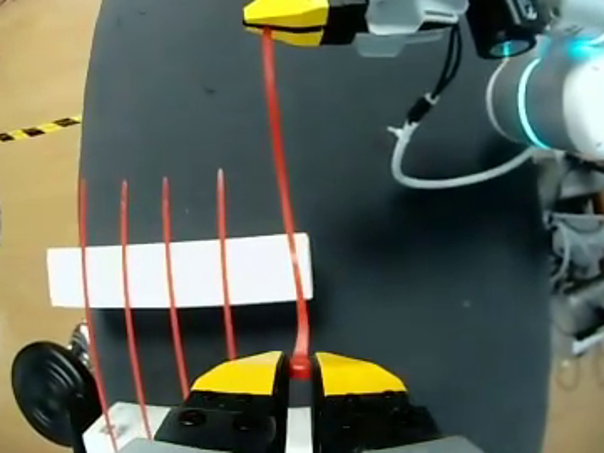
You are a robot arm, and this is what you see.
Find the distance between the point at column 462, row 264 and the camera. Answer in metres.
=> 0.457 m.
the point at column 457, row 420 further from lens than the point at column 124, row 435
(Y/N)
=> Y.
Let me know whether the point at column 465, row 256 is farther from the camera than 0.3 m. (Y/N)
=> Y.
I need to know which of the point at column 122, row 268 and the point at column 415, row 142 is farther from the camera.
=> The point at column 415, row 142.
Does the point at column 330, row 402 fall at a range of less than 0.06 m from the camera? (Y/N)
=> N.
What is the direct line distance between the point at column 465, row 256 and the point at column 462, row 264 in metres?
=> 0.013 m.
